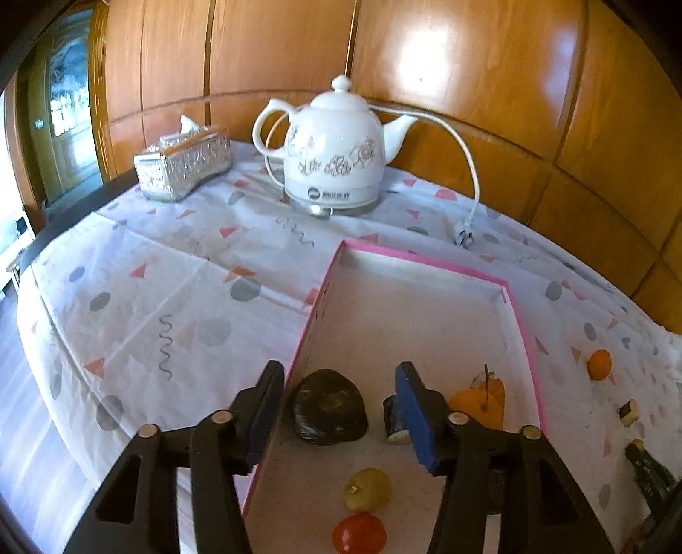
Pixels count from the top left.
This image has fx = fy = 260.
**Question:** How much depth separates pixel (513, 333) from pixel (165, 175)? Answer in centimetres. Leave out the unit.
**Answer:** 10.8

**Question:** Kindly provide the distance between pixel (205, 193) and pixel (513, 333). Answer in centimetres. Leave out the unit.
**Answer:** 48.3

**Question:** Please determine how far apart pixel (205, 255) and pixel (426, 327) are. Answer in centimetres. Leave out the unit.
**Answer:** 24.3

**Question:** Okay, how far behind pixel (426, 327) does pixel (393, 238) sit? Answer in centimetres. Leave out the unit.
**Answer:** 7.8

**Question:** checking depth order, pixel (205, 255) or pixel (205, 193) nearer the camera?
**Answer:** pixel (205, 255)

**Question:** I need the actual distance from pixel (165, 175) to pixel (393, 238), not the on-screen one. Answer in centimetres. Leave out the unit.
**Answer:** 36.8

**Question:** What's the z-distance of pixel (455, 425) from the camera? Answer in centimetres. Leave out the unit.
**Answer:** 7.0

